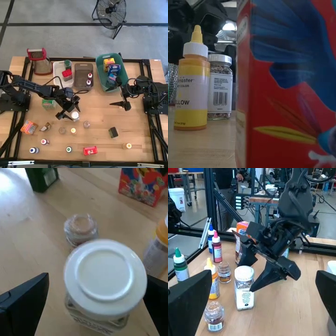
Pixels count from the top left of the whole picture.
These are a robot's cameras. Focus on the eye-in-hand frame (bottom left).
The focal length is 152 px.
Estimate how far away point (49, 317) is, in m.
0.172
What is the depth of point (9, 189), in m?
0.306
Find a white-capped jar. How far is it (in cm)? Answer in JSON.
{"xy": [106, 276], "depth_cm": 8.0}
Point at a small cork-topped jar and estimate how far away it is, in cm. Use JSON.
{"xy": [79, 227], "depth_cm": 16.6}
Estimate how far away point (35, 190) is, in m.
0.292
